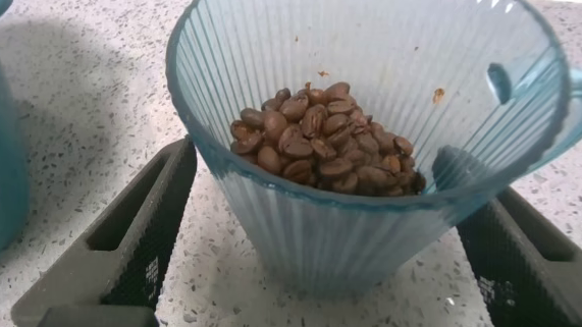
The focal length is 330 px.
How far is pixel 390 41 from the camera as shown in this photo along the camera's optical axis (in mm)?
121

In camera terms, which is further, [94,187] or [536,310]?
[94,187]

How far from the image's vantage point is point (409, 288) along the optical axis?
146mm

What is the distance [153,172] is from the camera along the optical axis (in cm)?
10.1

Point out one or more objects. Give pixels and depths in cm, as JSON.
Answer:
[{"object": "cup", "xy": [352, 226], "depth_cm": 6.7}]

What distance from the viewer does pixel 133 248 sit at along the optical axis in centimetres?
7.7

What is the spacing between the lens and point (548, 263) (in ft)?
0.244

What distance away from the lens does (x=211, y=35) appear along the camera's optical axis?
100 mm

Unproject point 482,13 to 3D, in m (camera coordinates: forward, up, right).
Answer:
(0.096, 0.043, 0.055)

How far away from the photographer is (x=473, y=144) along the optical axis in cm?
9.9

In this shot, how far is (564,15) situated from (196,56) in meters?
0.308

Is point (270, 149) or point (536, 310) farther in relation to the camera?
point (270, 149)

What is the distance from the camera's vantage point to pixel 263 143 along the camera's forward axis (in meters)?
0.118

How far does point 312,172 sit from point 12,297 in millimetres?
146

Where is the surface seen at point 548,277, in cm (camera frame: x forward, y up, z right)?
(7.1, -2.5, 5.6)

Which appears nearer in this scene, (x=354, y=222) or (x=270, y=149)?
(x=354, y=222)

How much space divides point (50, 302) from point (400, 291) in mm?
129

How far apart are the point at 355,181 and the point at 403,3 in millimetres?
62
